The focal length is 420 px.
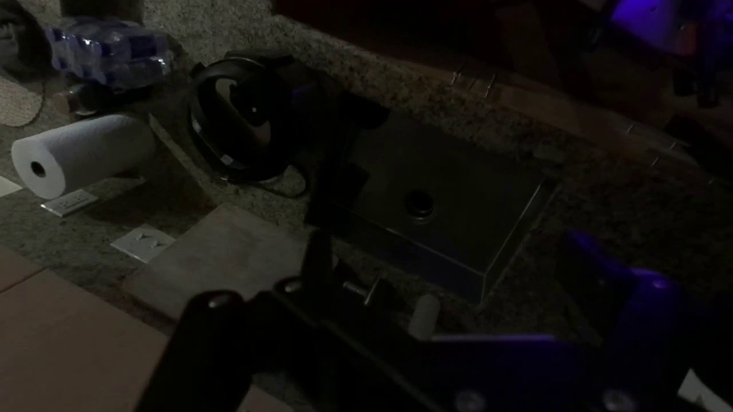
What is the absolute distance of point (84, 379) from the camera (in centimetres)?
50.3

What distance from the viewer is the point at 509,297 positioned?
1.03 metres

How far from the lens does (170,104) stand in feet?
3.84

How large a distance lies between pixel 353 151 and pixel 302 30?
34.9cm

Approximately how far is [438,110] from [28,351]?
784mm

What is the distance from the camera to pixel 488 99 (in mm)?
867

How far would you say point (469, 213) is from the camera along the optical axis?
44.70 inches

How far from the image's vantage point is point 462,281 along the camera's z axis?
115.4 centimetres

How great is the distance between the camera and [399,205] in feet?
3.92

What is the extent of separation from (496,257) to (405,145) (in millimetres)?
398

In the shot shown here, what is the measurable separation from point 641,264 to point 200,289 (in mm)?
988

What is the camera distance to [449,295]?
1.10m

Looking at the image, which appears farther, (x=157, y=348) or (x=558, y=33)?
(x=558, y=33)

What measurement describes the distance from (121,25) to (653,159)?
4.220ft

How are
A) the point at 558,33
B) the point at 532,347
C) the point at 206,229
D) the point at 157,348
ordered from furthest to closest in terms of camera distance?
1. the point at 558,33
2. the point at 206,229
3. the point at 157,348
4. the point at 532,347

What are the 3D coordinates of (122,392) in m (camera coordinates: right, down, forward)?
(-0.295, 0.222, 0.502)

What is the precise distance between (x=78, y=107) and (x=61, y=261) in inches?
15.30

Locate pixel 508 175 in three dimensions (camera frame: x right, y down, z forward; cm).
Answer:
(34.9, -7.9, 105.2)

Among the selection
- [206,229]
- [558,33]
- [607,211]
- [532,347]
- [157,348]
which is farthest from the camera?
[558,33]

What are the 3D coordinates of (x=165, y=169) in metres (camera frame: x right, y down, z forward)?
(-0.627, -0.116, 1.290)

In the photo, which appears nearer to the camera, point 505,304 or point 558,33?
point 505,304

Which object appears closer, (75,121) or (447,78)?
(447,78)

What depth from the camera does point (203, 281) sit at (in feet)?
3.33
